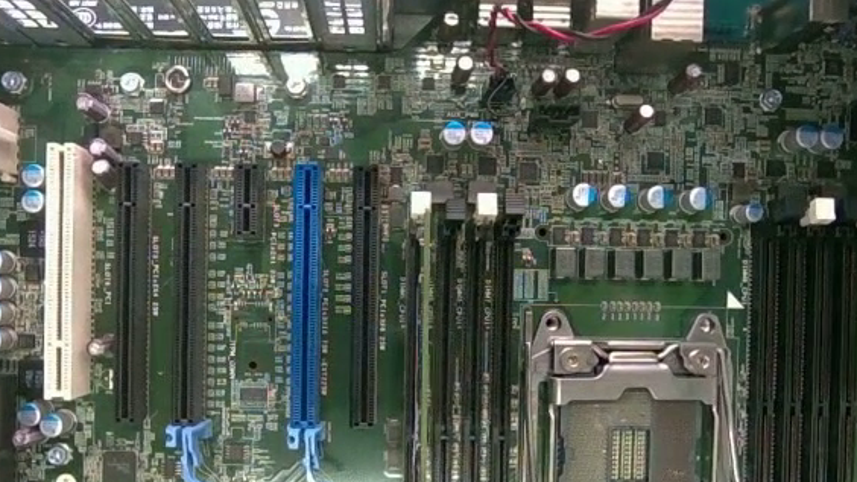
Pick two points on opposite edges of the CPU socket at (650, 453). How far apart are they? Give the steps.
Physical size ≈ 7.9 cm
Endpoints: (520, 450), (735, 455)
Size in pixels = √((735 - 520)² + (455 - 450)²) = 215 px
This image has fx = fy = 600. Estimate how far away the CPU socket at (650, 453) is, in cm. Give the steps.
Distance from the camera = focal length × physical size / size in pixels = 600 × 7.9 / 215 = 22.0 cm
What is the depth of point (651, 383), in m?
0.209
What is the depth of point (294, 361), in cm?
20.6
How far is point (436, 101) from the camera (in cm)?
21.4
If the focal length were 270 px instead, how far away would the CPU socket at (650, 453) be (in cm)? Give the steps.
Distance from the camera = focal length × physical size / size in pixels = 270 × 7.9 / 215 = 9.9 cm
